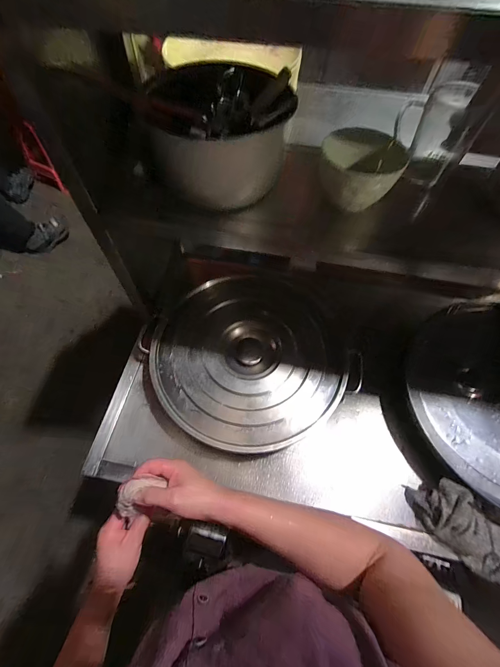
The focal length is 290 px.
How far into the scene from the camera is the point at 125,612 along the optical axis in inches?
24.02

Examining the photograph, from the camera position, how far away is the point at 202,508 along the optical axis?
338 mm

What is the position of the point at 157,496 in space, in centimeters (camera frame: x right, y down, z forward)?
(-10.7, 18.8, 32.8)

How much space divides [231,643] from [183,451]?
342 millimetres

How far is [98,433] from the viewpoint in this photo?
1.928 ft

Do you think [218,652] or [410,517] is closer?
[218,652]

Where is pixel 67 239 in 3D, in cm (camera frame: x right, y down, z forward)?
(-121.7, -62.4, 193.1)

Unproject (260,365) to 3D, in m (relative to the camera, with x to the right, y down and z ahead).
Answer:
(0.021, 0.070, 0.619)

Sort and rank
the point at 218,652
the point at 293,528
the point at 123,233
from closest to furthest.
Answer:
the point at 218,652 < the point at 293,528 < the point at 123,233

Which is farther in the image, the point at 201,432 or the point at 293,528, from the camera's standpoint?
the point at 201,432

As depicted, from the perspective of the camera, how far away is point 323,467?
57.7 centimetres

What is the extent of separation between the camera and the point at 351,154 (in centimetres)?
46.2

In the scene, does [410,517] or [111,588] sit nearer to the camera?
[111,588]

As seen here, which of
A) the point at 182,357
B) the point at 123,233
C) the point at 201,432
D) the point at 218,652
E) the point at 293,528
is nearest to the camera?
the point at 218,652

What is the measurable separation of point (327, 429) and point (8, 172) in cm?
247.6

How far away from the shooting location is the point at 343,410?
2.067ft

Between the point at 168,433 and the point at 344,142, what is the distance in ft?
1.976

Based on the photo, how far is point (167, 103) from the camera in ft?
1.401

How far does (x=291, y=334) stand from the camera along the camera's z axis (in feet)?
2.129

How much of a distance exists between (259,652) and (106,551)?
23.9 centimetres

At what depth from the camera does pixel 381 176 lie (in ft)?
1.340

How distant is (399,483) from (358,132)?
0.613 metres

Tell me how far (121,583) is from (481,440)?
0.636 metres
